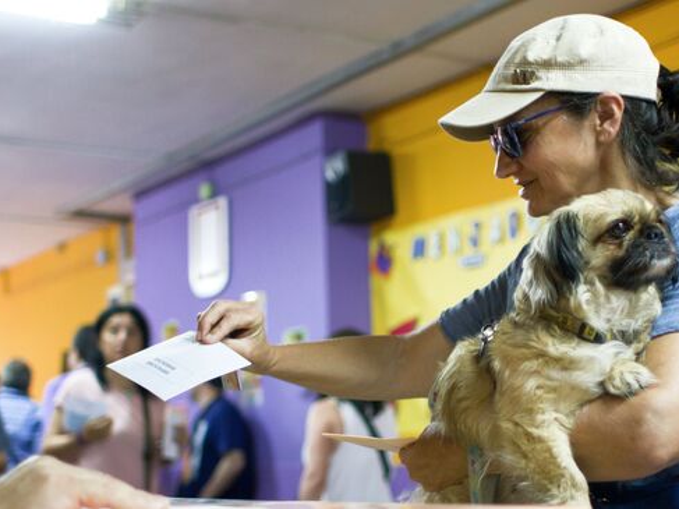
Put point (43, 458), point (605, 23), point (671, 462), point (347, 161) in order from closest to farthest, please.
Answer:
point (43, 458)
point (671, 462)
point (605, 23)
point (347, 161)

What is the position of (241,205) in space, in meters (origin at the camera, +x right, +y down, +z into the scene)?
(-0.66, -0.33, 7.34)

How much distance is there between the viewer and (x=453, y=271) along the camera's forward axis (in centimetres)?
581

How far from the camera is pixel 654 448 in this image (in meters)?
1.35

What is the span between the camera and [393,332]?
6142mm

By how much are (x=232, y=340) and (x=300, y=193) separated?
4.76 meters

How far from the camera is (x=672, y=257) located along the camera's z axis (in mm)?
1595

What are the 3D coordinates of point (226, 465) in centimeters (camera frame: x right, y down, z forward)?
(-68, 127, 659)

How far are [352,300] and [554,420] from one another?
4.85 m

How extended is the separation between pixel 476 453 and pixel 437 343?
46 centimetres

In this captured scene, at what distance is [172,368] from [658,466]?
76cm

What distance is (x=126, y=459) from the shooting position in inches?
182

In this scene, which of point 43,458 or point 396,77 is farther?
point 396,77

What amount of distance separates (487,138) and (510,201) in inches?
136

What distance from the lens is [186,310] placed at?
8028 mm

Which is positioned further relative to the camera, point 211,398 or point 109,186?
point 109,186

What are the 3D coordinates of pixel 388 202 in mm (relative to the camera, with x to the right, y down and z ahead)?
(282, -298, 6282)

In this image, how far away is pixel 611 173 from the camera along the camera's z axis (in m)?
1.77

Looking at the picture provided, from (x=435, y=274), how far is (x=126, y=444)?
206 centimetres

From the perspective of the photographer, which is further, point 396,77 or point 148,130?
point 148,130

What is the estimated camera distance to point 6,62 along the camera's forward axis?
5519mm

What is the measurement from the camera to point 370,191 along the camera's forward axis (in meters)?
6.21

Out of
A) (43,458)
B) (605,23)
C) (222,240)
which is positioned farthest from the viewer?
(222,240)
